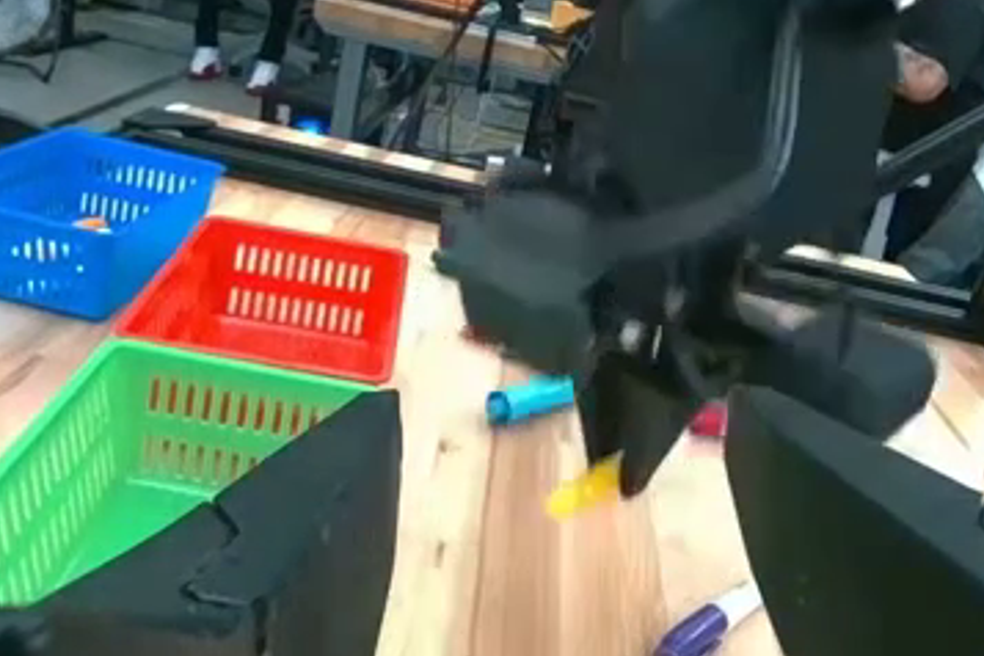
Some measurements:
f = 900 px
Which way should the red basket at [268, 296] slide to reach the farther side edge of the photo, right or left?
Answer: right
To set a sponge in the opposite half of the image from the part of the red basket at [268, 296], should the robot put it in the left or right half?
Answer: right
